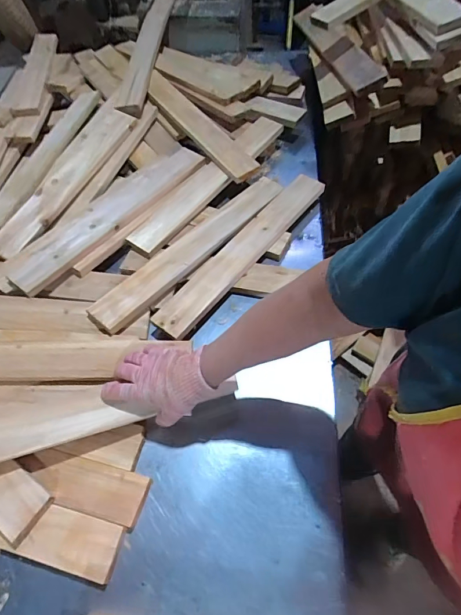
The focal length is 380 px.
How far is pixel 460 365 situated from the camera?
26.1cm

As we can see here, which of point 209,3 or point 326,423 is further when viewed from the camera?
point 209,3

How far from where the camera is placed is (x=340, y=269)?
0.37 meters

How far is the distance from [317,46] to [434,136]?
1.386 ft

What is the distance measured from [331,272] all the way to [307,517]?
383 millimetres

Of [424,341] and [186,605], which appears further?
[186,605]

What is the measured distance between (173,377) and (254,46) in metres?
1.61

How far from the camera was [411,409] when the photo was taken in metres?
0.31

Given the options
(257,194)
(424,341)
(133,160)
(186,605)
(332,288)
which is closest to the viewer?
(424,341)

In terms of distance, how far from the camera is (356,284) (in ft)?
1.14

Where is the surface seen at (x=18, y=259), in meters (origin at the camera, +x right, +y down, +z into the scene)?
(-0.433, -0.099, 0.770)

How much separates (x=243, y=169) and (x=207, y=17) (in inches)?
36.92

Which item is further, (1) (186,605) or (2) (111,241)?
(2) (111,241)

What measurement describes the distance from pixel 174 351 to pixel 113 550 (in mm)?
282

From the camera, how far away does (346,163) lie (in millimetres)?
1067

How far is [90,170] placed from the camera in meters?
0.94

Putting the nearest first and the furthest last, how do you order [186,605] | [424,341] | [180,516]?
[424,341], [186,605], [180,516]

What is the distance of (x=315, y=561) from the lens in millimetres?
522

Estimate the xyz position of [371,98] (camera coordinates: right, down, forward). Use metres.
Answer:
(0.337, -0.498, 0.887)

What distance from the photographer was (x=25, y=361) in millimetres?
640

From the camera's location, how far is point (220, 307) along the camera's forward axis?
0.76 m

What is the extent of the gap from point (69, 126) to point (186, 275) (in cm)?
74.0

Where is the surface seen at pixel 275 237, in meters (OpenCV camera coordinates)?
(0.100, -0.155, 0.829)
